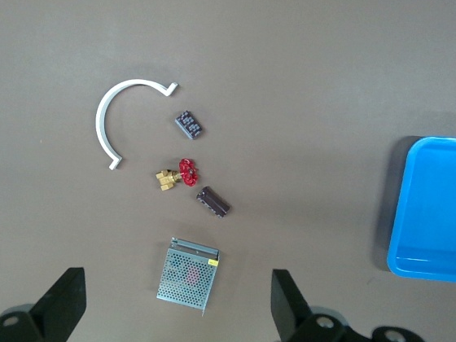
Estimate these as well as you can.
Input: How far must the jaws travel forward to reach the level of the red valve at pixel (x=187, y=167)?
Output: Roughly 40.6 cm.
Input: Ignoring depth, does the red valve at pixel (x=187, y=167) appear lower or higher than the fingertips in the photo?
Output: Higher.
